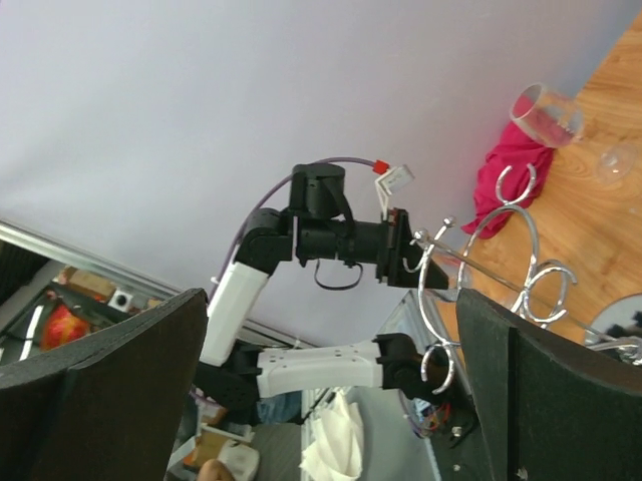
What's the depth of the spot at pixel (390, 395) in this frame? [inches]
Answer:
The camera sees the spot at pixel (390, 395) at a depth of 35.2 inches.
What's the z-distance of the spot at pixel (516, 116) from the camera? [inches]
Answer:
Measured from the camera, the spot at pixel (516, 116) is 22.6 inches away.
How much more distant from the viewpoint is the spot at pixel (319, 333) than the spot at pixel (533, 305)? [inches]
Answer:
The depth gap between the spot at pixel (533, 305) and the farther spot at pixel (319, 333) is 16.6 inches.
